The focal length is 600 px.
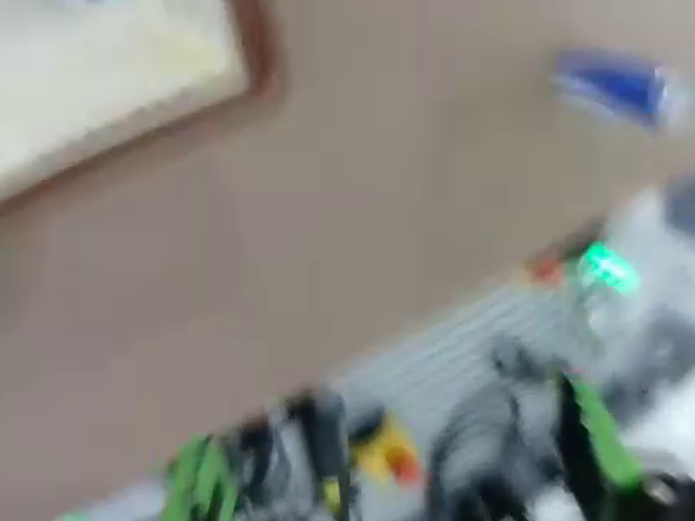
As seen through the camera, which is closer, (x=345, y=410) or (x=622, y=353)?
(x=345, y=410)

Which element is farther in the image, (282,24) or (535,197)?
(535,197)

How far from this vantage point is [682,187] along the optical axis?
95.65 inches

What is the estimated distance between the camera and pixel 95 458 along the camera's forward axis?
1.587ft

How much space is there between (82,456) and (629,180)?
67.4 cm

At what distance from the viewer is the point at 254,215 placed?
0.47m

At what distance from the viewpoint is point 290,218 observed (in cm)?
48.9

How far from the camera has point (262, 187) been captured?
46.6 centimetres

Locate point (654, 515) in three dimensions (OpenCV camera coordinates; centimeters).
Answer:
(5.2, 4.3, 8.7)

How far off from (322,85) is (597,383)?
912mm

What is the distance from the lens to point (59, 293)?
41.6cm

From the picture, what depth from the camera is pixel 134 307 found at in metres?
0.45

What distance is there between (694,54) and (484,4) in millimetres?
373

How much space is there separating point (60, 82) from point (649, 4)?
0.61 metres

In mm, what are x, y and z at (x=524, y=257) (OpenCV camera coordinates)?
(194, -4, 645)

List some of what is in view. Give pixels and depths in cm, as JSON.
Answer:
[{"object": "blue can", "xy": [620, 85], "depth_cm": 49.8}, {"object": "basket", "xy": [64, 62], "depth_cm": 35.4}]

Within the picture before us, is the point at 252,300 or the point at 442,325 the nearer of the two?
the point at 252,300

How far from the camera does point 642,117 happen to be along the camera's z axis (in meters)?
0.48
